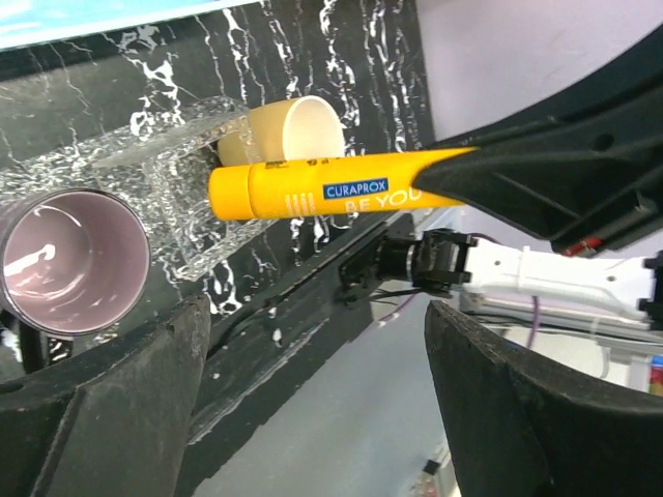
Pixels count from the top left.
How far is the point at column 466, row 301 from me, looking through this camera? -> 0.845 m
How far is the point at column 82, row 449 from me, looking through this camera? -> 0.069 m
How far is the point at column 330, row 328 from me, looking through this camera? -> 0.607 m
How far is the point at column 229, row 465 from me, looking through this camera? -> 0.485 m
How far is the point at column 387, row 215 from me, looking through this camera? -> 0.696 m
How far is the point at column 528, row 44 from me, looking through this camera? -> 0.692 m
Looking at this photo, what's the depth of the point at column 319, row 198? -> 0.224 m
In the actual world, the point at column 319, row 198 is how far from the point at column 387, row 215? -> 0.482 m
